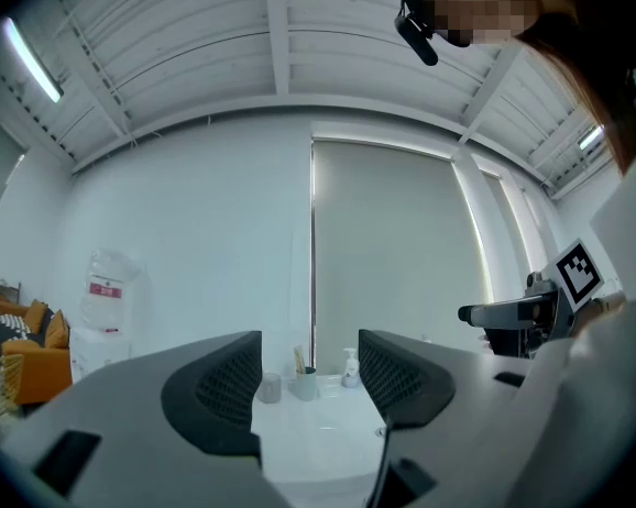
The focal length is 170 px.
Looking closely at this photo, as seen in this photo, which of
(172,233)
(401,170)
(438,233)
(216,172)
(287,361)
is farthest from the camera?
(401,170)

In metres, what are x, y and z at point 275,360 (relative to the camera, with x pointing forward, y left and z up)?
(0.732, 0.209, -0.531)

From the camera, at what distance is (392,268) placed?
110.4 centimetres

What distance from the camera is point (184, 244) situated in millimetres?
900

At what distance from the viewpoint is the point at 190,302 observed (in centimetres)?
79.3

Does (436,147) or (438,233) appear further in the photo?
(436,147)

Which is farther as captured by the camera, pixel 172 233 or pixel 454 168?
pixel 454 168

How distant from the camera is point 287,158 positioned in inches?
45.09

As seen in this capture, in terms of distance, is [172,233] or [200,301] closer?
[200,301]

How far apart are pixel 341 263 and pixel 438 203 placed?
112.7 cm

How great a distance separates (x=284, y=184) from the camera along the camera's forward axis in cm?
106.4

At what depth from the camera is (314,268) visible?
1.06 metres

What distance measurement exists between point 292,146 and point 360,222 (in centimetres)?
82.0

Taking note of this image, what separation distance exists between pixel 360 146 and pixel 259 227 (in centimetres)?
131.7

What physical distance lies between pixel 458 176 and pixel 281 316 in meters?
2.29

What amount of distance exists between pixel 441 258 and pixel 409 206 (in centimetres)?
50.9

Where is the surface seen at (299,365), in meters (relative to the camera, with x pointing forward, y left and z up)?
(0.633, 0.076, -0.481)

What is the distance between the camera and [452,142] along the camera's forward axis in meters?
1.39

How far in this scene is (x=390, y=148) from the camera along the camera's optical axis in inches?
59.11

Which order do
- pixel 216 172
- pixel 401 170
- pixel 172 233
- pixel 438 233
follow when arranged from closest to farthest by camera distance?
1. pixel 172 233
2. pixel 216 172
3. pixel 438 233
4. pixel 401 170

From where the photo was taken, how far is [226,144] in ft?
3.94

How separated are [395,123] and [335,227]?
1388 mm

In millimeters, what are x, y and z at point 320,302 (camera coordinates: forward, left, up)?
(994, -17, -301)
